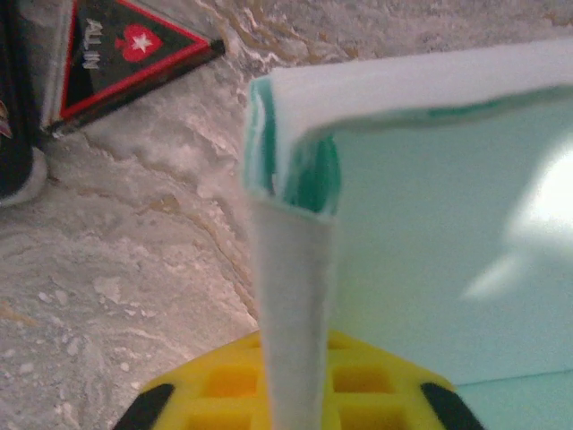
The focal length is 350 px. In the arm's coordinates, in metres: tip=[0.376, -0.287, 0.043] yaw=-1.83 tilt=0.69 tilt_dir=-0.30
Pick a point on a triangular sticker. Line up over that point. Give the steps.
Triangular sticker: pixel (124, 48)
Where the gripper would land: (293, 338)
Gap right in the picture ≈ -0.063 m
Gap up in the picture ≈ 0.101 m
Picture right, in the arm's axes = (cos(yaw), sin(yaw)) = (cos(-1.83), sin(-1.83)) = (-0.256, -0.967)
Picture up, in the arm's axes = (-sin(yaw), cos(yaw)) = (0.967, -0.256)
Move = gap right * picture right + gap up * picture up = -0.063 * (-0.256, -0.967) + 0.101 * (0.967, -0.256) = (0.114, 0.035) m
Target = tip + move = (0.376, -0.287) + (0.114, 0.035) = (0.490, -0.252) m
Distance to move = sqrt(0.114^2 + 0.035^2) = 0.119 m
Lined up to begin with (within 0.02 m)? 0.119 >= 0.02, so no
